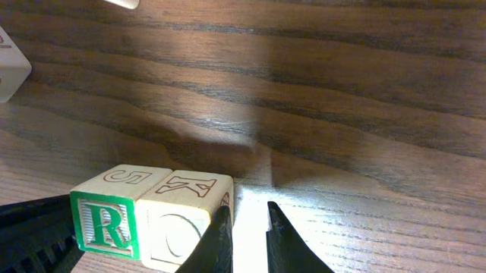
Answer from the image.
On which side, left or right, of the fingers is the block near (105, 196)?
Left, as far as I can tell.
